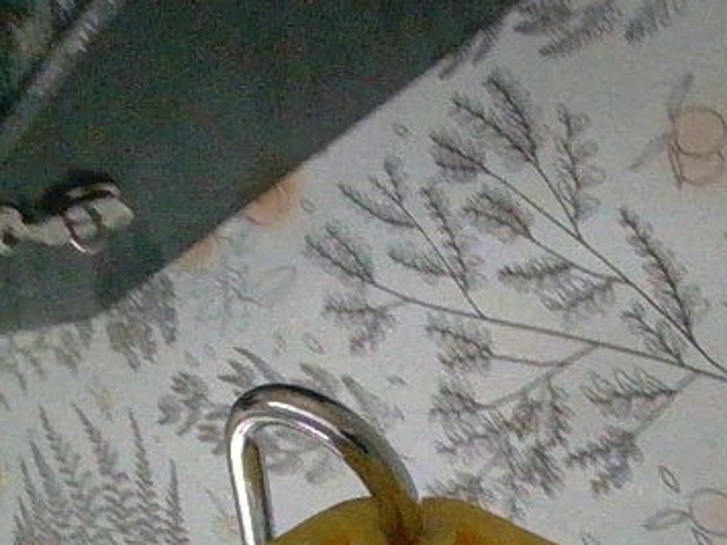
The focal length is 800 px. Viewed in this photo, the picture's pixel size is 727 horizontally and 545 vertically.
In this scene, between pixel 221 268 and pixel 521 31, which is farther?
pixel 221 268

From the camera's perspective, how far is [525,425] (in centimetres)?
17.2

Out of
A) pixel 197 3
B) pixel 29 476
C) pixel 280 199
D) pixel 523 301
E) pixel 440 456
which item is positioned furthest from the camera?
pixel 29 476

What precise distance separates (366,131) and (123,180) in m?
0.058

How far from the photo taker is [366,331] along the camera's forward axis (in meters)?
0.201

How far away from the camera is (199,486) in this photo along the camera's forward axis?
26.4 cm

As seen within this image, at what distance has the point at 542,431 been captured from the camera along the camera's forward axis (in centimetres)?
16.9

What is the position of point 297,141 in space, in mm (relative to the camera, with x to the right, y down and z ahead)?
(-15, -30, 185)

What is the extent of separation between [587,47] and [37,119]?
99 mm

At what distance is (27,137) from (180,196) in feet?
0.185

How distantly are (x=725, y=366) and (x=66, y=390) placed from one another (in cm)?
25.7

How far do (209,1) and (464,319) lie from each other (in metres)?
0.093

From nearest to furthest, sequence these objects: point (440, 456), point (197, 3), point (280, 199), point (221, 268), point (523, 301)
point (197, 3) < point (523, 301) < point (440, 456) < point (280, 199) < point (221, 268)

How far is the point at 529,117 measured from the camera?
6.32 inches

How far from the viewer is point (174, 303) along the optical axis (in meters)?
0.258

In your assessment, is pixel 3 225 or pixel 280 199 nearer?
pixel 3 225

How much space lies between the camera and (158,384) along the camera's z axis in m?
0.272

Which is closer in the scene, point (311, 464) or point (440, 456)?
point (440, 456)

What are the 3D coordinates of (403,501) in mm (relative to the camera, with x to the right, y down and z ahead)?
(4, 25, 87)

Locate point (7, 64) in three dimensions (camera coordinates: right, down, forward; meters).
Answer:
(-0.057, -0.034, 0.129)

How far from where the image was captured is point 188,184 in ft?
0.603

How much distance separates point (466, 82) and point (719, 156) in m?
0.056

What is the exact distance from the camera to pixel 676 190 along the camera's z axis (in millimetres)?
142
